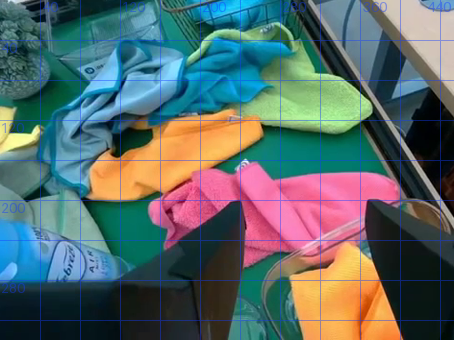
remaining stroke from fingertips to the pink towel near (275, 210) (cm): 21.8
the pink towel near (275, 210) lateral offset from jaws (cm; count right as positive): -0.9
